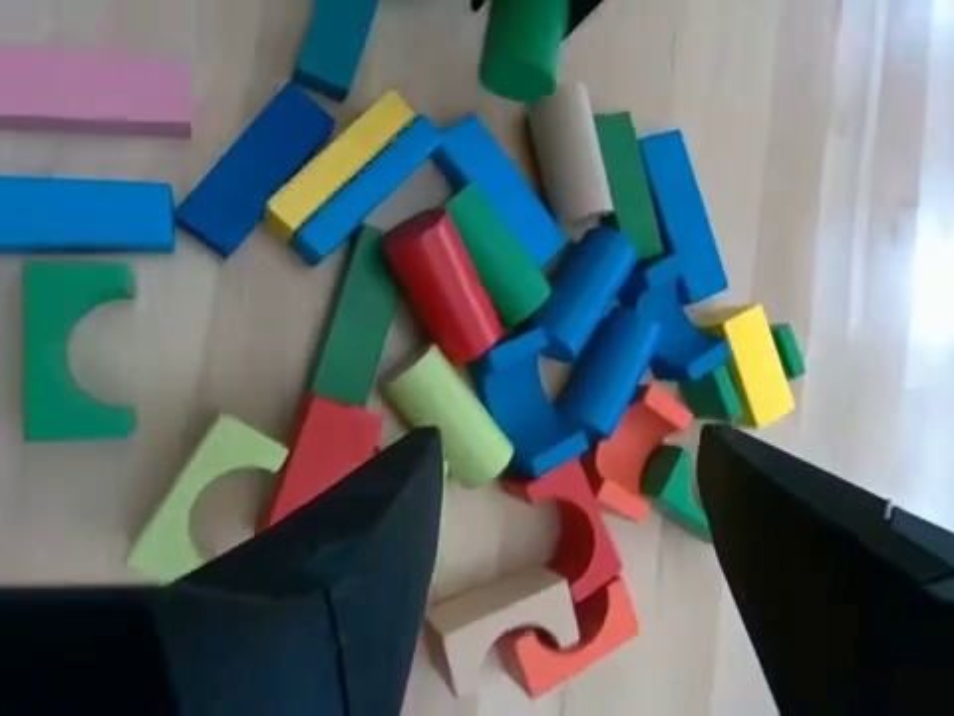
Does hugging the right side of the frame give less or more clearance from the lime arch seen at (179, 506) than hugging the left side?
Options: less | more
more
Suppose someone rolled the red cylinder seen at (446, 279) directly at the lime arch seen at (179, 506). Would it head toward the left or right of the photo?
Options: left | right
left
